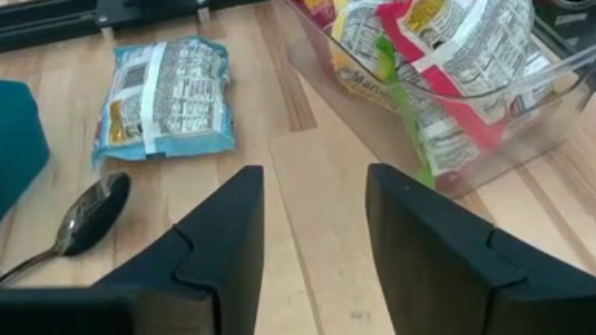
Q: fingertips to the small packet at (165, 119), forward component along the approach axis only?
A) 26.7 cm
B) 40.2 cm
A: A
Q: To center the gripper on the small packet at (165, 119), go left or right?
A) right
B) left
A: B
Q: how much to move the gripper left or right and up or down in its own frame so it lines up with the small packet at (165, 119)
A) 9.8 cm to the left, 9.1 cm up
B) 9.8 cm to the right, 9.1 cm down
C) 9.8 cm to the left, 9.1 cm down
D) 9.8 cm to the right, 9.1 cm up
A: C
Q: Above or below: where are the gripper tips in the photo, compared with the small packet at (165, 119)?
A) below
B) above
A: A
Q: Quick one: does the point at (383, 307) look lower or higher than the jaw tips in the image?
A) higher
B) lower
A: B
